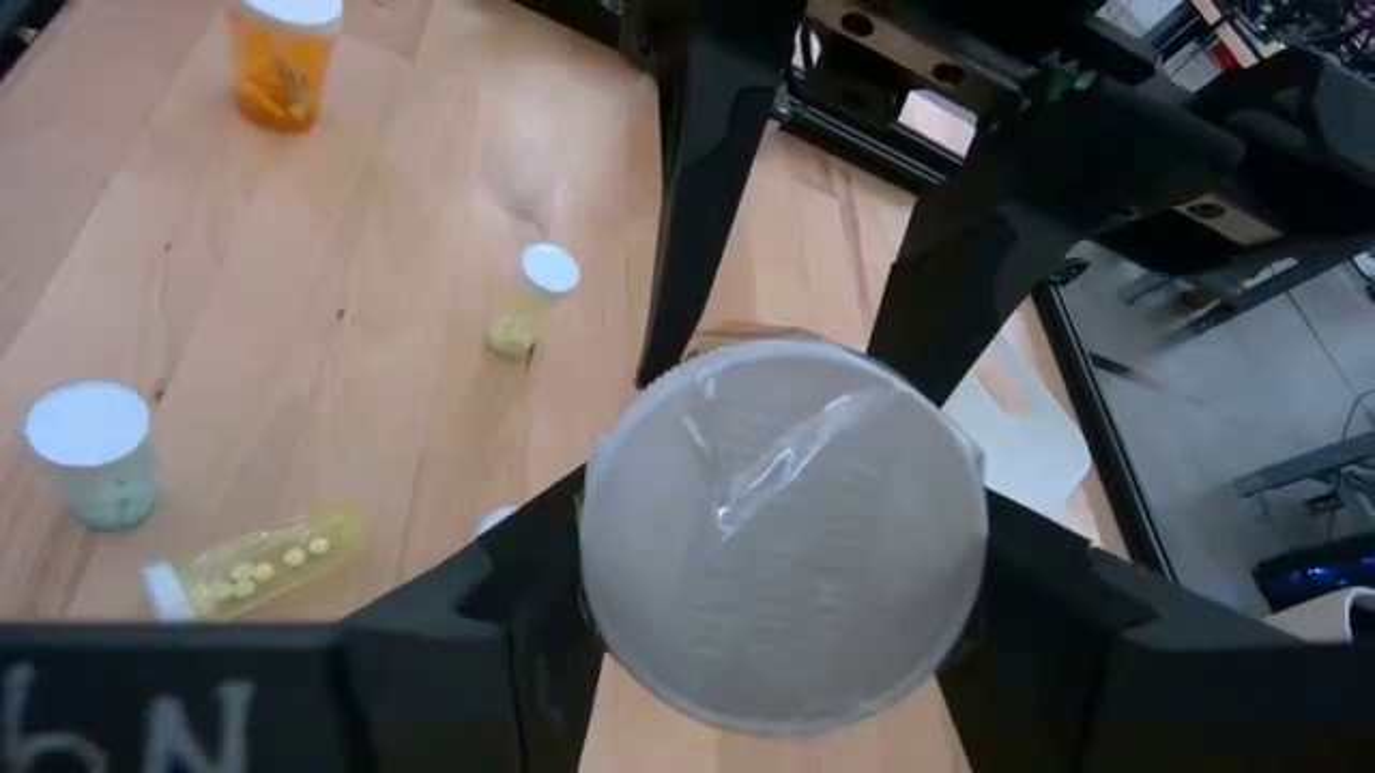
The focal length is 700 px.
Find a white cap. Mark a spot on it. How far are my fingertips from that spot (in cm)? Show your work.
Where the fingertips would meet: at (755, 507), depth ≈ 10.9 cm
White cap: at (785, 535), depth ≈ 7.5 cm
Forward = object depth - fingertip depth = 7.5 - 10.9 = -3.4 cm
Right of the fingertips ≈ 0.0 cm
Down from the fingertips ≈ -0.3 cm
Straight-line distance = √(forward² + right² + down²) = √((-3.4)² + 0.0² + (-0.3)²) = 3.4 cm
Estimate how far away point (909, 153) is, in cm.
68.2
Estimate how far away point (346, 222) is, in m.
0.341
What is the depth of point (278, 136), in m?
0.345
